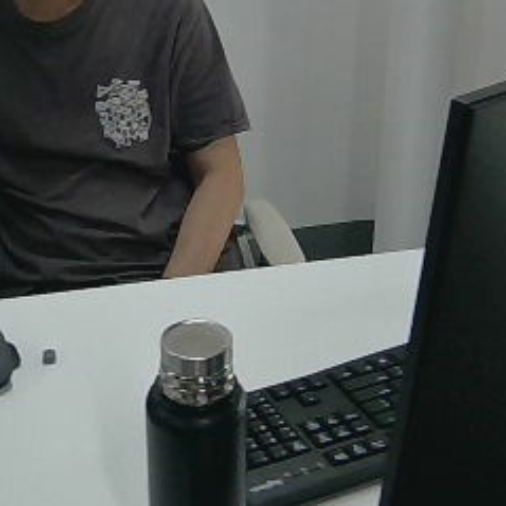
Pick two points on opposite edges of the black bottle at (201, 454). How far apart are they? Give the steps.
Actual size ≈ 6.3 cm
Edge pixels: (149, 454), (242, 454)
Apparent size = 242 − 149 = 93 px
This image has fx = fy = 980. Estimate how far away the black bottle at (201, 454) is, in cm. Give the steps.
Distance from the camera = focal length × actual size / apparent size = 980 × 6.3 / 93 = 66.4 cm
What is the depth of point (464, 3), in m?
2.041
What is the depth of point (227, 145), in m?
1.469
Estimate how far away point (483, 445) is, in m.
0.510
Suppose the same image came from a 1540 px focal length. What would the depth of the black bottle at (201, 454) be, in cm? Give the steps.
Distance from the camera = focal length × actual size / apparent size = 1540 × 6.3 / 93 = 104.3 cm
